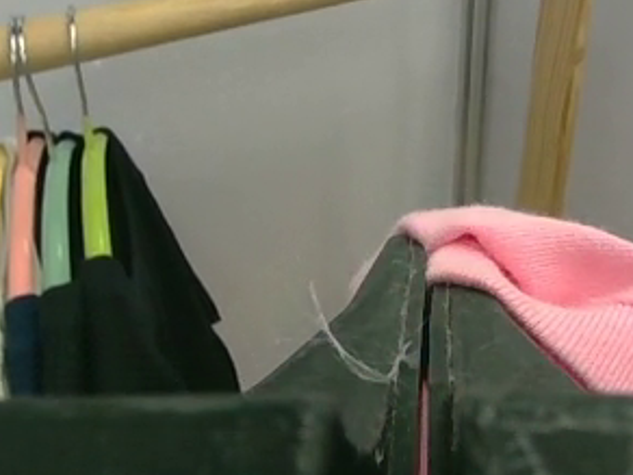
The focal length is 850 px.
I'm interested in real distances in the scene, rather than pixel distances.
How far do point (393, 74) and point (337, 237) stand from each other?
19.8cm

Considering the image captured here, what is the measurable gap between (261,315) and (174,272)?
1.123 ft

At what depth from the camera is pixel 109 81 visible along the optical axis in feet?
2.381

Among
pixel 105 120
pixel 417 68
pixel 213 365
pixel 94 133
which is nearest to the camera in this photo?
pixel 94 133

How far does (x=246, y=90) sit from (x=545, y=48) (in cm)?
28.6

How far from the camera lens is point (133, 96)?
74.7 cm

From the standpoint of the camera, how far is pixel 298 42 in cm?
83.2

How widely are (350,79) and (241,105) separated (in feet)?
0.449

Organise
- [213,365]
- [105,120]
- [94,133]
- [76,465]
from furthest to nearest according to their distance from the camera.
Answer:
1. [105,120]
2. [213,365]
3. [94,133]
4. [76,465]

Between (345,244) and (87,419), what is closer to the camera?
(87,419)

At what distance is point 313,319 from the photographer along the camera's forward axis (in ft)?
3.362

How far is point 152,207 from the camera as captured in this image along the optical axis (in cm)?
60.4

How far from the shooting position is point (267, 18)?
1.694 ft

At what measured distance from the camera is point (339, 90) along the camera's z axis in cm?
89.6

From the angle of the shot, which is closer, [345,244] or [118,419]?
[118,419]

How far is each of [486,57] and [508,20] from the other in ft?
0.190

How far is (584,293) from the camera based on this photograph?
0.125 meters

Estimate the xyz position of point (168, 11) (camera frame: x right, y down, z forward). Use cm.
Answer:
(-8.2, -12.6, 47.8)

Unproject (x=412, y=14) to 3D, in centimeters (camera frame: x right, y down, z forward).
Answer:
(10.6, -24.6, 91.8)

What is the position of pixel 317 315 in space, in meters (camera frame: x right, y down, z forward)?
(0.004, 0.091, 1.030)

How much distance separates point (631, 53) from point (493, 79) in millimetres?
202

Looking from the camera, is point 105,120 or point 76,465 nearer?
point 76,465

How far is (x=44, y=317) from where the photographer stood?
1.284 ft
